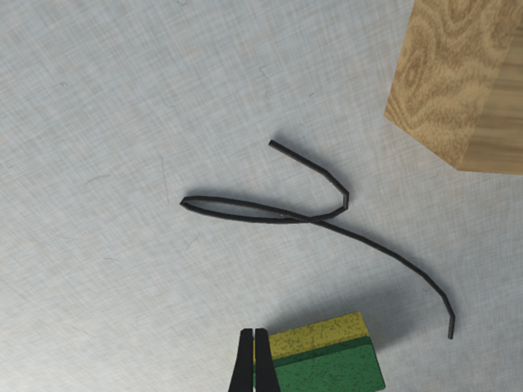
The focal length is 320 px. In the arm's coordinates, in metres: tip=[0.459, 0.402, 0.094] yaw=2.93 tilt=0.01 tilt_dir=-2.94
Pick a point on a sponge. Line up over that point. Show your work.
Sponge: at (326, 357)
Going straight down, the gripper lands at: (252, 223)
Error right in the picture ≈ 0.047 m
Error up in the picture ≈ -0.086 m
Picture right, in the arm's axes = (cos(yaw), sin(yaw)) = (cos(2.93), sin(2.93)) = (-0.978, 0.210)
Picture up, in the arm's axes = (-sin(yaw), cos(yaw)) = (-0.210, -0.978)
Move = error right × picture right + error up × picture up = 0.047 × (-0.978, 0.210) + (-0.086) × (-0.210, -0.978) = (-0.028, 0.094) m
Goal = tip + move = (0.459, 0.402) + (-0.028, 0.094) = (0.431, 0.496) m
Distance to move = √((-0.028)² + 0.094²) = 0.098 m
Already lined up (within 0.02 m)? 0.098 ≥ 0.02, so no
